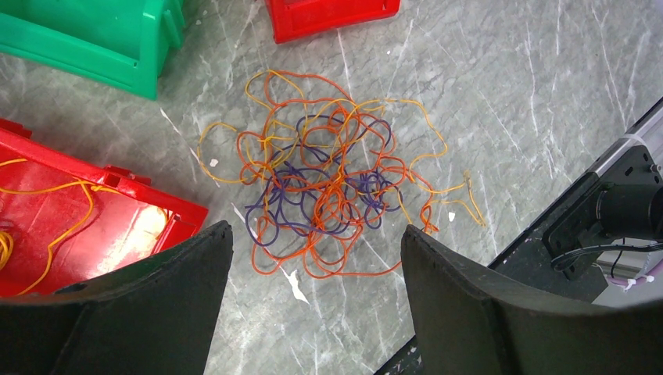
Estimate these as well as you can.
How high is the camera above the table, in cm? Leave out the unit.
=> 30.8
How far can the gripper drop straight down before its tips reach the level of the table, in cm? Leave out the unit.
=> 16.3
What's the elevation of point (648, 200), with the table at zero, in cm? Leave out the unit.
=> 6.4
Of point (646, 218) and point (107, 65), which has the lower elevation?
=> point (107, 65)
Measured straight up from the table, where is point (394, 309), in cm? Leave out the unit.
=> 0.0
